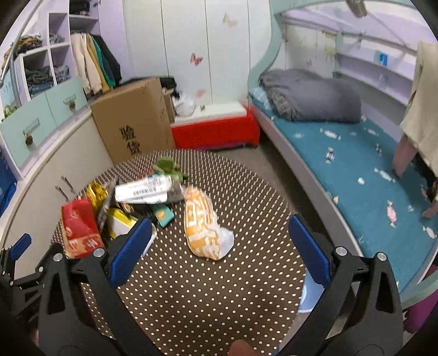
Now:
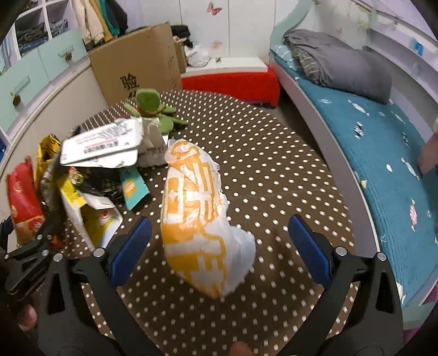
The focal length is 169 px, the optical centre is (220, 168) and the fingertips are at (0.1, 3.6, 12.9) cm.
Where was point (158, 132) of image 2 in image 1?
[177, 182]
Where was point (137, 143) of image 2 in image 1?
[166, 189]
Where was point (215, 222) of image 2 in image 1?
[212, 224]
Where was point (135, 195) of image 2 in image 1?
[165, 218]
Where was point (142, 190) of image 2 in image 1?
[170, 215]
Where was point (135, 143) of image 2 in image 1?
[165, 189]
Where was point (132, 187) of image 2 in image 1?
[162, 214]
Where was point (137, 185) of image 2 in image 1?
[166, 213]
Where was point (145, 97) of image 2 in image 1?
[163, 161]
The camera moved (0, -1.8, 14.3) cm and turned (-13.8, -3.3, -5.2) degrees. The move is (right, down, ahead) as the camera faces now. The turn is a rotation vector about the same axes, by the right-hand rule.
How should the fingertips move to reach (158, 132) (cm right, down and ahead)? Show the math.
Match in image 1: (177, 182)
Lens distortion: small
Without the rotation = (177, 182) rotated by (13.8, 3.3, 5.2) degrees = (188, 138)
Parallax in x = 188 - 158 = 30 px
Pixels from centre = 188 - 220 = -32 px
Depth = (focal length * move right - pixels from centre * move ahead) / parallax = (169 * 0 - (-32) * 14.3) / 30 = (0 - (-457.6)) / 30 = 457.6 / 30 = 15.3 cm
Right of the camera ≈ -6.0 cm
Down from the camera ≈ -3.5 cm
From the fingertips = (right, down, depth) - fingertips = (-6.0, -3.5, 15.3) - (0.1, 3.6, 12.9) = (-6.1, -7.1, 2.4) cm
If I closed now, would that point be between the fingertips? no
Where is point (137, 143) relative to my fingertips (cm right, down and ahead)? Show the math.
Match in image 1: (166, 189)
Lens distortion: too large to triangulate
Depth ≈ 13.5 cm
Right of the camera ≈ -7.3 cm
Down from the camera ≈ -2.2 cm
From the fingertips = (right, down, depth) - fingertips = (-7.3, -2.2, 13.5) - (0.1, 3.6, 12.9) = (-7.4, -5.8, 0.6) cm
If I closed now, would that point be between the fingertips? no
